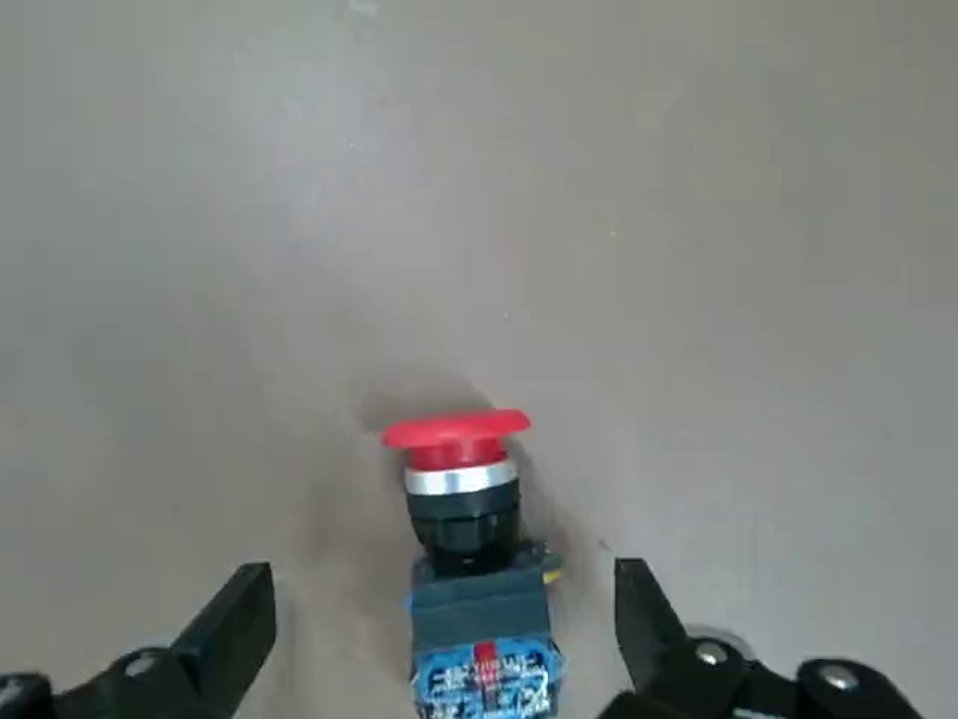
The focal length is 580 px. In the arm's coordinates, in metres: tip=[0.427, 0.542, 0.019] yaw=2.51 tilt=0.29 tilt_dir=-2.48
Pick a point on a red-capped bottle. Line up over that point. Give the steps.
Red-capped bottle: pixel (461, 511)
Where the gripper would land: (449, 565)
Gap right in the picture ≈ 0.003 m
Gap up in the picture ≈ 0.016 m
Picture right, in the arm's axes = (cos(yaw), sin(yaw)) = (cos(2.51), sin(2.51)) = (-0.807, 0.590)
Picture up, in the arm's axes = (-sin(yaw), cos(yaw)) = (-0.590, -0.807)
Move = gap right × picture right + gap up × picture up = 0.003 × (-0.807, 0.590) + 0.016 × (-0.590, -0.807) = (-0.012, -0.011) m
Target = tip + move = (0.427, 0.542) + (-0.012, -0.011) = (0.415, 0.531) m
Length of the move = √((-0.012)² + (-0.011)²) = 0.016 m
Already lined up (within 0.02 m)? 0.016 < 0.02, so yes
